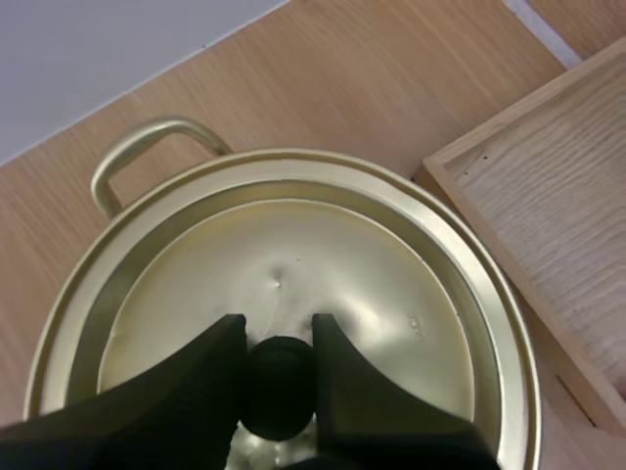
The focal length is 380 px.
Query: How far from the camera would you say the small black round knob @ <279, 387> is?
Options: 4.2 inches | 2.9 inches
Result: 4.2 inches
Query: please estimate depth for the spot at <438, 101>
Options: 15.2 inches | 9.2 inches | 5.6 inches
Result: 9.2 inches
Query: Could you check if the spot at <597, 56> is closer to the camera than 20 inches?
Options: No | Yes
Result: Yes
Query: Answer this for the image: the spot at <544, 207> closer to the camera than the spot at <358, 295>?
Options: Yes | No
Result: No
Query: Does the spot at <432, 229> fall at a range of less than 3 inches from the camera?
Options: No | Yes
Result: No
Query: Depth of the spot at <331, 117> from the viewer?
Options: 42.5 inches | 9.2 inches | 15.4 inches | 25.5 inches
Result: 9.2 inches
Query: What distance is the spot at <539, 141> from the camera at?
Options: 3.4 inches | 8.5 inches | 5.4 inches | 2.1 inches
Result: 8.5 inches
